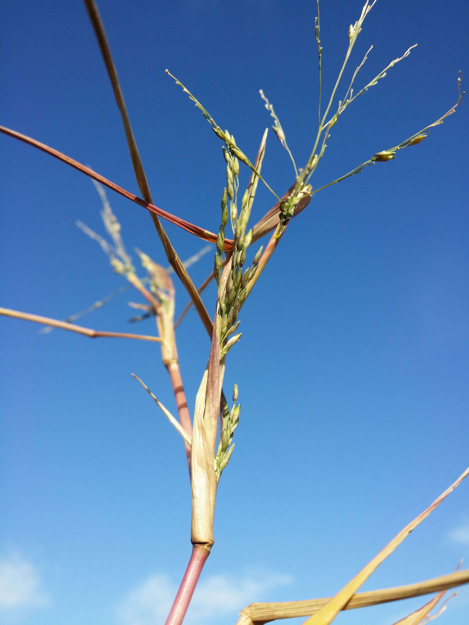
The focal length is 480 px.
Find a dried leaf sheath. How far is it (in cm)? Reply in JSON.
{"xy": [206, 440], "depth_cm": 8.6}
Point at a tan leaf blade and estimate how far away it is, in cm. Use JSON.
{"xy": [166, 413], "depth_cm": 9.9}
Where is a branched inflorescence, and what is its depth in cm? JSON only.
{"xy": [237, 257], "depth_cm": 9.0}
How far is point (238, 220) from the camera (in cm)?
9.1
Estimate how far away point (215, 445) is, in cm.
8.6
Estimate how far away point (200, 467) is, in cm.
8.4
